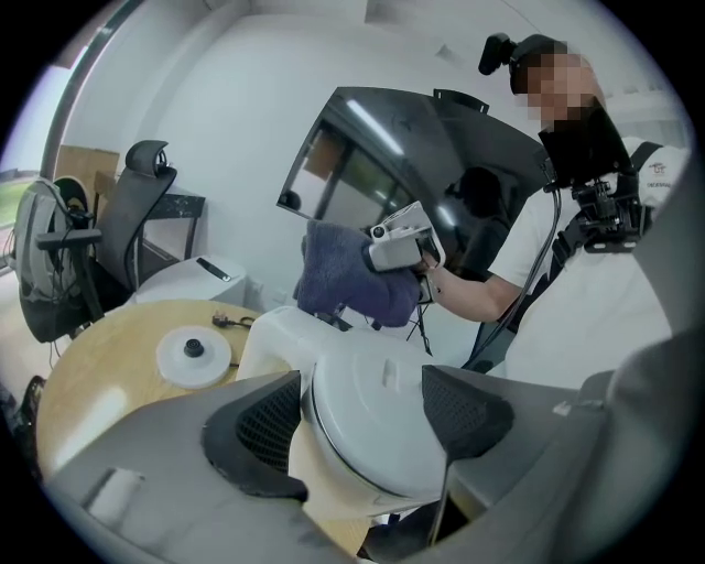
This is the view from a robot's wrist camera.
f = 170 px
Input: Need to know the nearer one: the surface at (270, 151) or the cloth at pixel (347, 274).
A: the cloth at pixel (347, 274) B: the surface at (270, 151)
Output: A: the cloth at pixel (347, 274)
Input: What distance is the surface at (273, 240) from the camera at?
A: 362.6 centimetres B: 49.5 centimetres C: 186.7 centimetres D: 96.1 centimetres
Output: D: 96.1 centimetres
Input: Any idea how far the cloth at pixel (347, 274) is from the surface at (398, 225)?
A: 14.8 centimetres B: 6.5 centimetres C: 9.8 centimetres
Output: A: 14.8 centimetres
Input: What's the distance from my viewpoint to the surface at (210, 236)?
A: 92.3 centimetres B: 52.3 centimetres C: 287.4 centimetres D: 162.9 centimetres
Output: A: 92.3 centimetres
Input: Can you estimate how far the surface at (378, 232) is from the surface at (387, 180)?
A: 92.7 centimetres B: 20.6 centimetres C: 43.7 centimetres
Output: C: 43.7 centimetres
